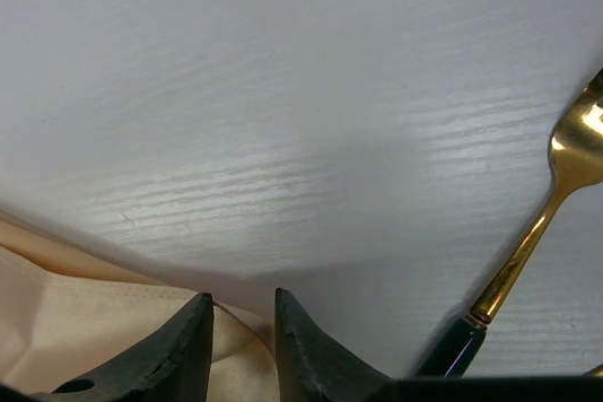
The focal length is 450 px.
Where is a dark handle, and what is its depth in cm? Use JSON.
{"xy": [455, 349], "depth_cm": 14.7}
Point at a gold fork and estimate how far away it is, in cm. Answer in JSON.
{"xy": [584, 140], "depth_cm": 13.5}
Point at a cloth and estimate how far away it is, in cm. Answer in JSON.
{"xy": [1, 303], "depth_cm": 19.7}
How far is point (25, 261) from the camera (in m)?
0.191
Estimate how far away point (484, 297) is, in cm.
14.7
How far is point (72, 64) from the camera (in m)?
0.177
